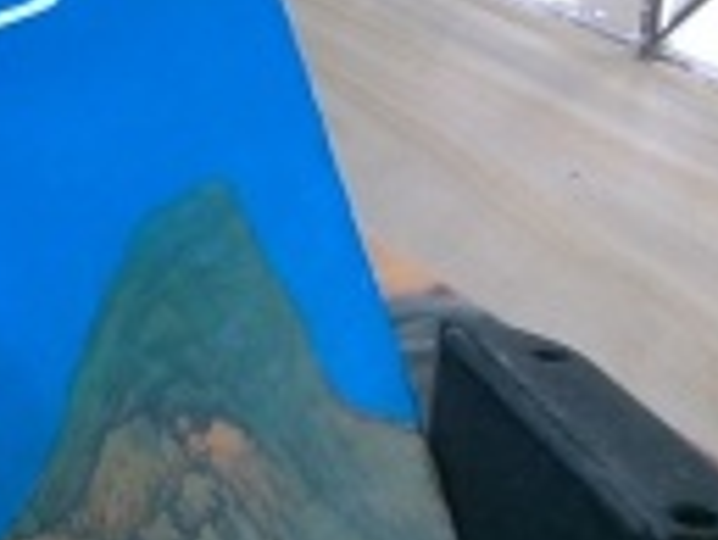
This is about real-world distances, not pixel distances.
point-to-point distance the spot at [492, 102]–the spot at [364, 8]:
4.5 cm.
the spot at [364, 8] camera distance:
30.5 cm.
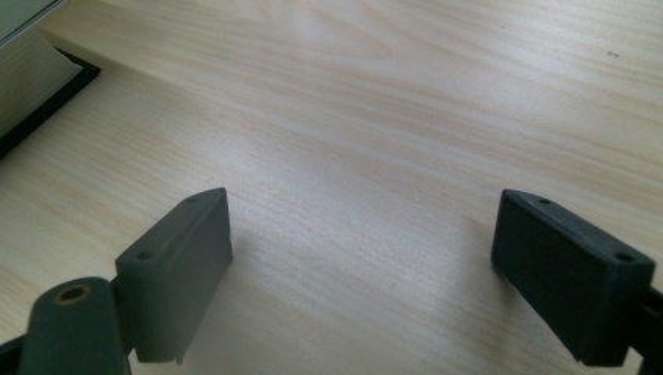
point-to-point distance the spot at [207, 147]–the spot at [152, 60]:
5.3 cm.
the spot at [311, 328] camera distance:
9.5 cm.
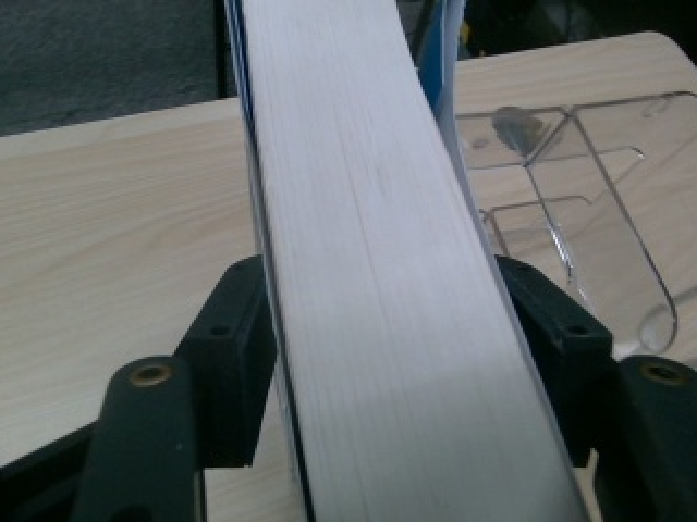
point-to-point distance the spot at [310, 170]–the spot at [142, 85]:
128.3 cm.
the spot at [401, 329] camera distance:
7.3 cm.
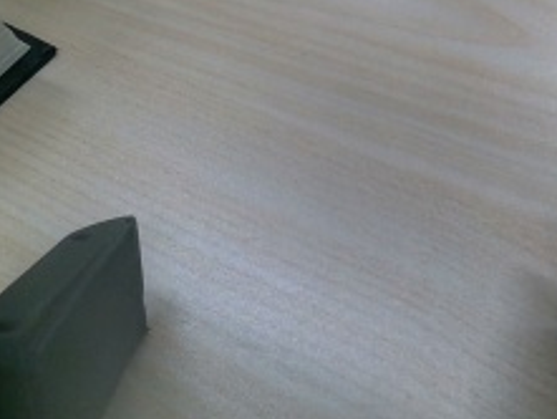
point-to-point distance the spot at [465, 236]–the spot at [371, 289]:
2.3 cm.
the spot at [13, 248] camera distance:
11.5 cm.
